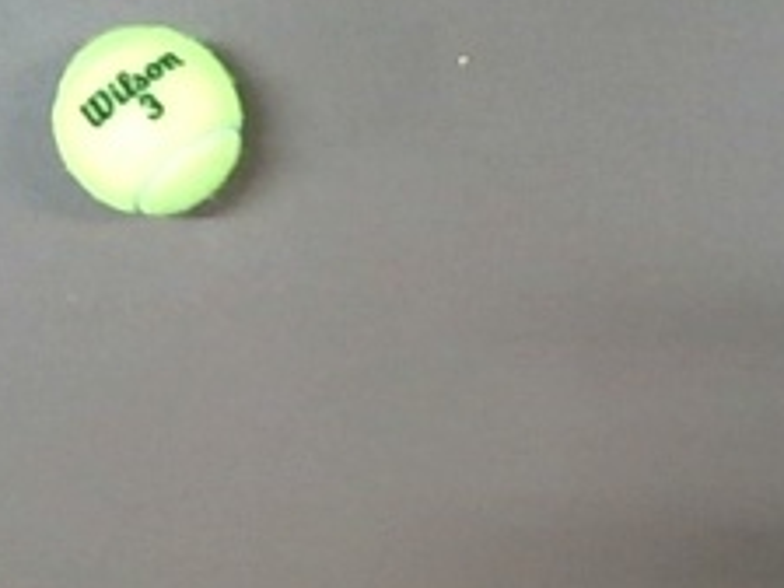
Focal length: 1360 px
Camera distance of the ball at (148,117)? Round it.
48 centimetres.
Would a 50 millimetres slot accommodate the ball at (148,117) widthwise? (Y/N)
N.
